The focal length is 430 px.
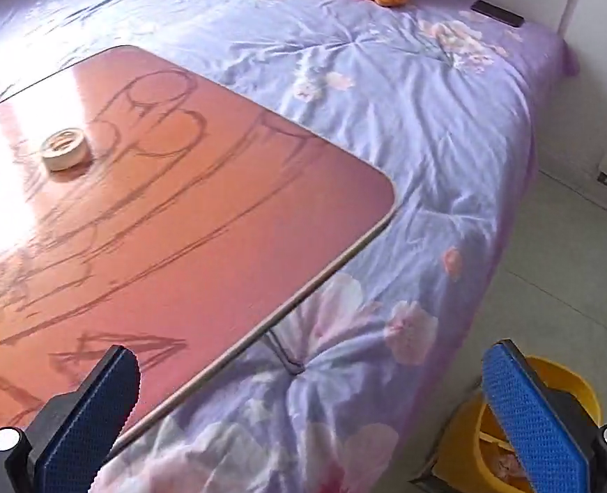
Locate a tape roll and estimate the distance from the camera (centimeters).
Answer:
[65, 149], 26.7 centimeters

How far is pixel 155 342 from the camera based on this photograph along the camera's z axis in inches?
7.40

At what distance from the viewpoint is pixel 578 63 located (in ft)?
3.460

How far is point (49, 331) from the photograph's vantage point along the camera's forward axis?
0.614ft

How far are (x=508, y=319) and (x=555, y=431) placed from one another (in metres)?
1.090

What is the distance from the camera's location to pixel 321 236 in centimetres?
23.2

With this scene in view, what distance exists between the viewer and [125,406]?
0.099 metres

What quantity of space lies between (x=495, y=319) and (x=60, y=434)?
111.5 centimetres

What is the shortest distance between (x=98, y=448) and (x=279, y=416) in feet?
1.176

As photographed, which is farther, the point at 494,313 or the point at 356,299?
the point at 494,313

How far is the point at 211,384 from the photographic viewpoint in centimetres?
43.4

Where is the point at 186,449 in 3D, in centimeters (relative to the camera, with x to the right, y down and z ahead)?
(-11.6, 20.1, 37.9)

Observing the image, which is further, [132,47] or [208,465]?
[132,47]

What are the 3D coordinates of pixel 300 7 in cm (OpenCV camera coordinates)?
(-1.2, -66.2, 105.5)

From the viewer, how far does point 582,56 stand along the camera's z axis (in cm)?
103.1

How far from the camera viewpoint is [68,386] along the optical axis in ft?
0.556

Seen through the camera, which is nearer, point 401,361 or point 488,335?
point 401,361

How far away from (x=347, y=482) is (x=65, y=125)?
0.436 m

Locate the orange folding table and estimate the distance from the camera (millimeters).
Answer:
(147, 243), 227 millimeters
